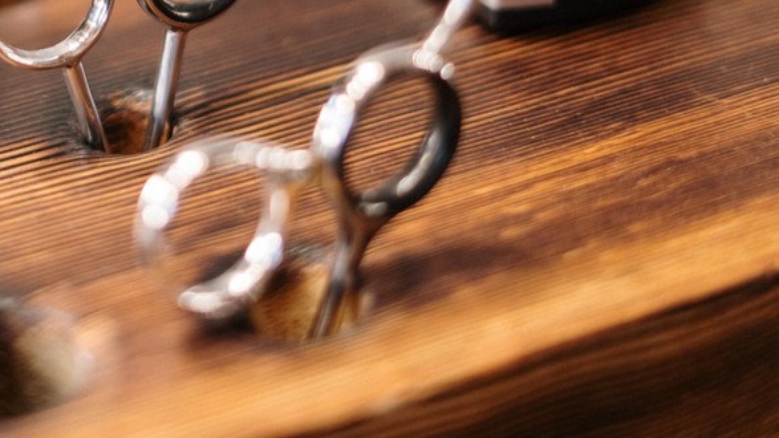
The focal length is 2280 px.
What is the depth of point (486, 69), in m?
0.40
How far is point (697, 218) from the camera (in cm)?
35.7
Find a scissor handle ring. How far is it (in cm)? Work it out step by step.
Pixel: (266, 231)
Edges: (177, 303), (267, 146)
Size in the image = sqrt((267 - 177)^2 + (303 - 146)^2) = 181 px
Real size ≈ 2.6 cm
Distance from the camera = focal length * real size / size in the image = 2280 * 2.6 / 181 = 32.8 cm
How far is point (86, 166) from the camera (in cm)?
37.5
